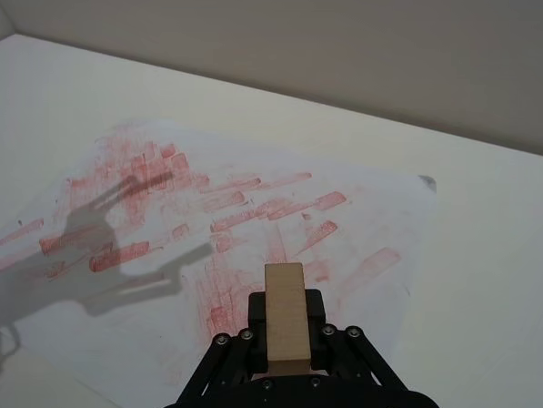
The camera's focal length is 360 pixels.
1. From the spot at (120,57), how far is the spot at (430,375)? [cm] Format: JSON
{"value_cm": 47.3}
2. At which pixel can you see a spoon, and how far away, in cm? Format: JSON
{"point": null, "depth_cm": null}
3. Which is farther away in this picture, the spot at (45,136) or the spot at (16,383)? Format: JSON
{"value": "spot at (45,136)"}
